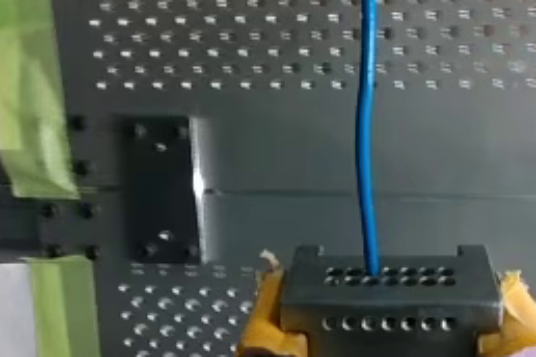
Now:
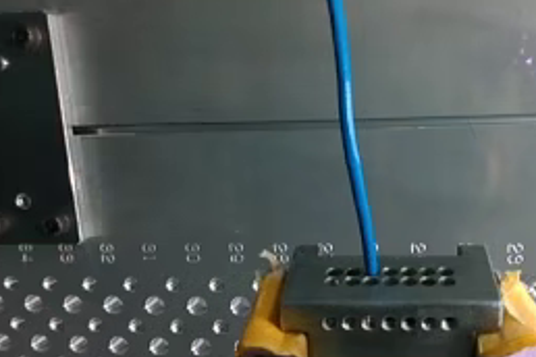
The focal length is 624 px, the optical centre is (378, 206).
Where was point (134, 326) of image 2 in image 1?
[233, 321]
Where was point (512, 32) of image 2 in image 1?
[485, 142]
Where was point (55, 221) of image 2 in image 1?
[186, 248]
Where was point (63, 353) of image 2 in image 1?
[182, 338]
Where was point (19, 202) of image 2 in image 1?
[163, 236]
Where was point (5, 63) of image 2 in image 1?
[162, 147]
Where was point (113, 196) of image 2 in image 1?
[225, 234]
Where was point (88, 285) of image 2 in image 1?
[204, 292]
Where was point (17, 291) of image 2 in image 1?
[155, 295]
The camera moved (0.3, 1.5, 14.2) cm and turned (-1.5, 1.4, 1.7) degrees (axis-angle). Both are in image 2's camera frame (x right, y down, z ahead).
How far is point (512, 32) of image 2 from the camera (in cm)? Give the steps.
Same point in image 1: (485, 142)
Lens distortion: small
Without the rotation = (485, 142) rotated by (1.5, -1.4, -1.7) degrees = (467, 123)
Parallax in y = 123 − 32 = 91 px
Pixels from centre = 123 − 206 = -83 px
Depth = (focal length × move down − pixels from centre × move ahead) / parallax = (624 × 1.5 − (-83) × 14.2) / 91 = (936 − (-1178.6)) / 91 = 2114.6 / 91 = 23.2 cm
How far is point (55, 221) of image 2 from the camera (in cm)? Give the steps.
Same point in image 1: (186, 248)
Lens distortion: small
Without the rotation = (186, 248) rotated by (1.5, -1.4, -1.7) degrees = (171, 238)
Parallax in x = 171 − 55 = 116 px
Pixels from centre = 171 − 378 = -207 px
Depth = (focal length × move right − pixels from centre × move ahead) / parallax = (624 × 0.3 − (-207) × 14.2) / 116 = (187.2 − (-2939.4)) / 116 = 3126.6 / 116 = 27.0 cm
